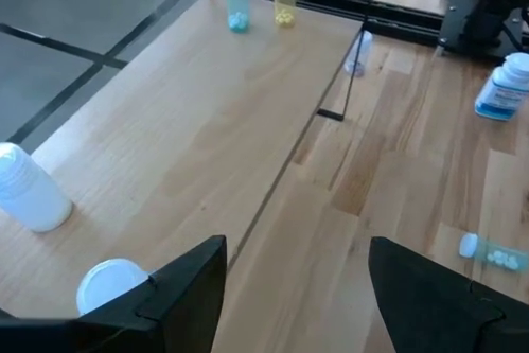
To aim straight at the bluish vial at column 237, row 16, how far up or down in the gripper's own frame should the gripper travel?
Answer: Up: 0.109 m
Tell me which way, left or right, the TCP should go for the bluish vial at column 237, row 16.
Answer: Left
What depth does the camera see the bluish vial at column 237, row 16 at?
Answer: 0.366 m
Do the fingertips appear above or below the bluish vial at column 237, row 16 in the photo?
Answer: Below
